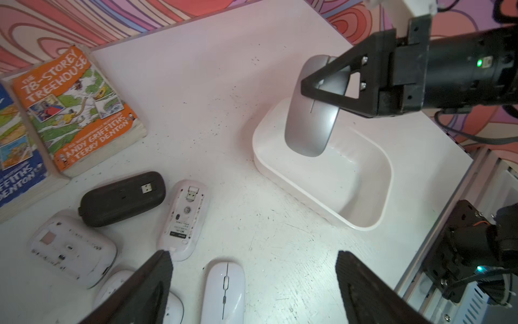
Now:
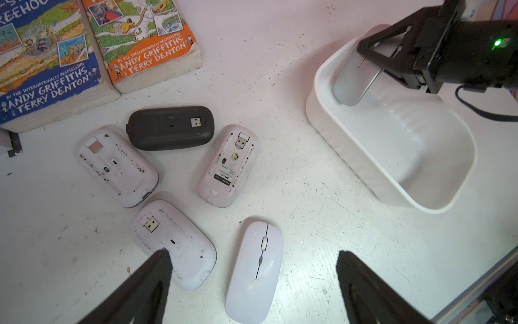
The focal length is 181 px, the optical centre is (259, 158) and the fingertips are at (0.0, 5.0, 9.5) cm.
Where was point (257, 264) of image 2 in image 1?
[222, 304]
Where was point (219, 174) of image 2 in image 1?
[175, 230]
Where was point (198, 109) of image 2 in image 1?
[147, 176]
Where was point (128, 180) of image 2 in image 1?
[85, 261]
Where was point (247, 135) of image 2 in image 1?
[196, 187]
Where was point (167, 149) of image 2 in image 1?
[123, 219]
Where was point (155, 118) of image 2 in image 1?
[106, 195]
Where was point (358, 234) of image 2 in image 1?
[310, 247]
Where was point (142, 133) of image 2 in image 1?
[94, 212]
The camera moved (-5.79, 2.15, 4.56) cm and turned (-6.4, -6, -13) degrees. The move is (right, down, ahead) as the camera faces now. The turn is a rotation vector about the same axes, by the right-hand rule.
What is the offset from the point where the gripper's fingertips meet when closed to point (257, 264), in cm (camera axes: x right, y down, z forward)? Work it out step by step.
In image 1: (222, 304)
Lens distortion: small
Without the rotation = (222, 304) rotated by (6.4, 6, 13) degrees = (217, 262)
Disparity in x = 217 - 257 = -40 px
Pixels from centre = 217 - 259 = -42 px
Depth = (focal length × move right - pixels from centre × move ahead) / disparity = (181 × (-5.79) - (-42) × 4.56) / (-40) = (-1047.99 - (-191.52)) / (-40) = -856.47 / (-40) = 21.4 cm
Right of the camera ≈ -0.2 cm
Down from the camera ≈ 11.7 cm
Offset = (right, down, depth) - fingertips = (-0.2, 11.7, 21.4) - (0.0, 5.0, 9.5) = (-0.2, 6.7, 11.9) cm
Is that point where the fingertips would close? no
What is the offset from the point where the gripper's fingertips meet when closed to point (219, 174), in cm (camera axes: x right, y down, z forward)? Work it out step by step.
In image 1: (175, 230)
Lens distortion: small
Without the rotation = (175, 230) rotated by (6.4, 6, 13) degrees = (188, 188)
Disparity in x = 188 - 219 = -31 px
Pixels from centre = 188 - 259 = -71 px
Depth = (focal length × move right - pixels from centre × move ahead) / disparity = (181 × (-5.79) - (-71) × 4.56) / (-31) = (-1047.99 - (-323.76)) / (-31) = -724.23 / (-31) = 23.4 cm
Right of the camera ≈ -5.1 cm
Down from the camera ≈ 1.8 cm
Offset = (right, down, depth) - fingertips = (-5.1, 1.8, 23.4) - (0.0, 5.0, 9.5) = (-5.1, -3.2, 13.9) cm
Is that point where the fingertips would close? no
